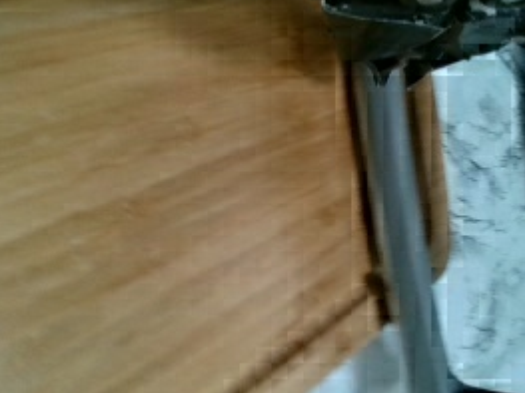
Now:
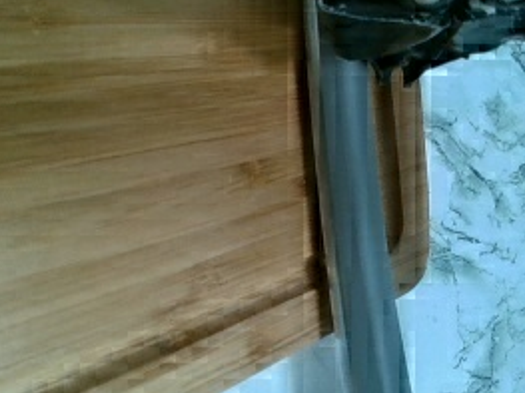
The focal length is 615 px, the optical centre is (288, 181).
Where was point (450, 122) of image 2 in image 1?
[453, 125]
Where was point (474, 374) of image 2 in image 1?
[480, 328]
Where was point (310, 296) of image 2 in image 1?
[371, 301]
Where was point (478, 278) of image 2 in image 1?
[479, 251]
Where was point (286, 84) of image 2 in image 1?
[346, 138]
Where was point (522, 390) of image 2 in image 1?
[514, 333]
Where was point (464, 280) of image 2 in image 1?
[470, 255]
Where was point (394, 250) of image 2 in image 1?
[428, 249]
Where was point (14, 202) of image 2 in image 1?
[188, 273]
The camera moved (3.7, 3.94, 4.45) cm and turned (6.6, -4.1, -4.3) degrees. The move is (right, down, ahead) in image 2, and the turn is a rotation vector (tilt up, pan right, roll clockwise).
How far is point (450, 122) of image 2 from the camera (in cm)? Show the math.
Same point in image 1: (453, 125)
Lens distortion: small
Corrected for the turn = (453, 125) rotated by (-6.6, 4.1, 4.3) degrees = (502, 210)
Shift in y = 210 − 122 = 88 px
Pixels from centre = 210 − 181 = 29 px
Depth = (focal length × move down − pixels from centre × move ahead) / shift = (615 × 3.94 − 29 × 4.45) / 88 = (2423.1 − 129.05) / 88 = 2294.05 / 88 = 26.1 cm
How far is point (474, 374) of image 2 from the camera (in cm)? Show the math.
Same point in image 1: (480, 328)
Lens distortion: small
Corrected for the turn = (480, 328) rotated by (-6.6, 4.1, 4.3) degrees = (523, 427)
Shift in y = 427 − 374 = 53 px
Pixels from centre = 427 − 181 = 246 px
Depth = (focal length × move down − pixels from centre × move ahead) / shift = (615 × 3.94 − 246 × 4.45) / 53 = (2423.1 − 1094.7) / 53 = 1328.4 / 53 = 25.1 cm
